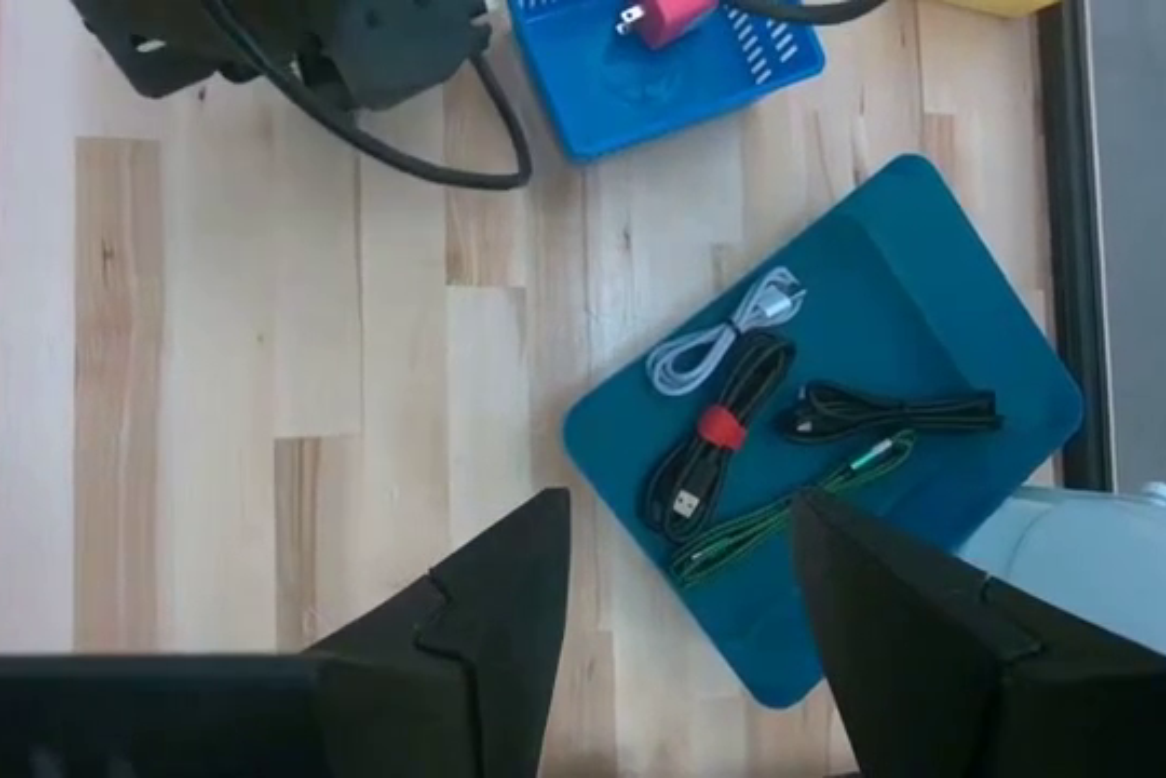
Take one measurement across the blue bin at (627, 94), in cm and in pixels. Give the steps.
Actual size ~ 14.1 cm
Edges: (534, 81), (797, 81)
Size in pixels = 797 - 534 = 263 px
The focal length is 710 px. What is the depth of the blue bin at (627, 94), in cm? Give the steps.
Distance = focal length * actual size / size in pixels = 710 * 14.1 / 263 = 38.1 cm
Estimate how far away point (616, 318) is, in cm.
40.4
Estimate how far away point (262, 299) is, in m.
0.361
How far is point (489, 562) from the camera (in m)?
0.078
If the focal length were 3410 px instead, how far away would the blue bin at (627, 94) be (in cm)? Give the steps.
Distance = focal length * actual size / size in pixels = 3410 * 14.1 / 263 = 182.8 cm
